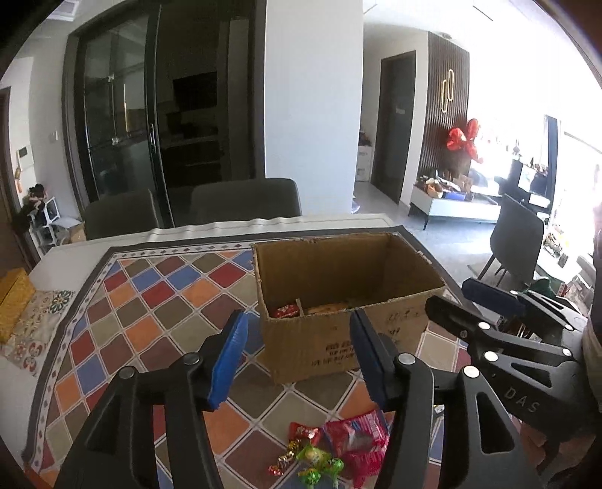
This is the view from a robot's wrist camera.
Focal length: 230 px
Please tell me the depth of the spot at pixel (389, 260) as seen from the camera. (in cm)
38.2 centimetres
How do the spot at pixel (388, 235) and the spot at pixel (372, 144) compare, which is closer to the camera?
the spot at pixel (388, 235)
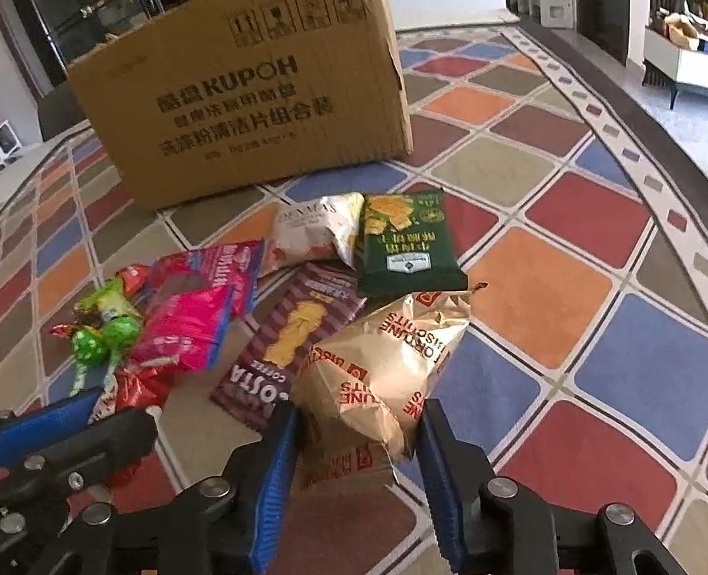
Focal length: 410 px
Please tell me the depth of the spot at pixel (400, 428) as seen from the camera. (in cm)
9.9 centimetres
How do the spot at pixel (645, 409) and the spot at pixel (610, 218) compare, which is closer to the camera?
the spot at pixel (645, 409)
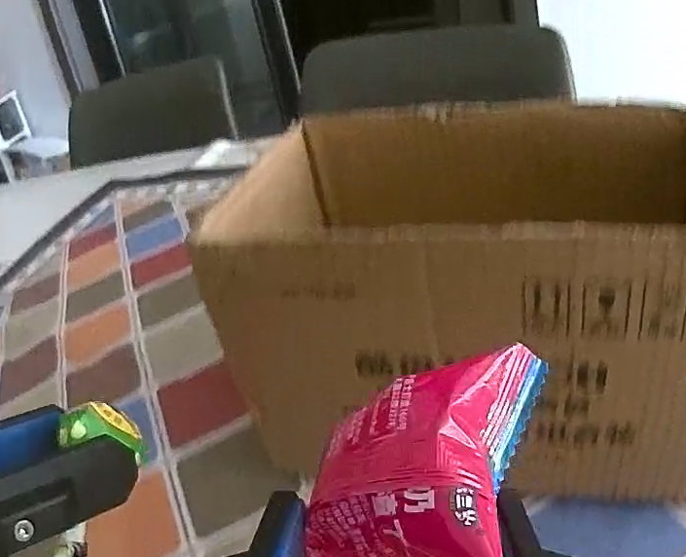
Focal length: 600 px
Please tell me the depth of the spot at pixel (578, 346) as seen from the camera. (in cm)
20.6 centimetres
How do the spot at pixel (625, 38) and the spot at pixel (586, 258) compare, which is closer to the camera?
the spot at pixel (586, 258)
